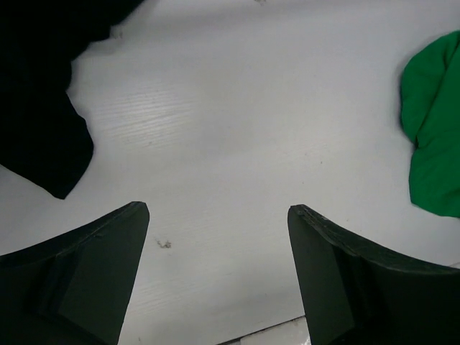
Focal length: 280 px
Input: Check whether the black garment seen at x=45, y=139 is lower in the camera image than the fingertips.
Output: No.
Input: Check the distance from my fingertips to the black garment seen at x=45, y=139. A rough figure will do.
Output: That's about 10 inches.
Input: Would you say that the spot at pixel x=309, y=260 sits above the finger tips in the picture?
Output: No.
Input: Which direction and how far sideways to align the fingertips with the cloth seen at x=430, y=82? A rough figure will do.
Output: Estimate: 11 inches right.
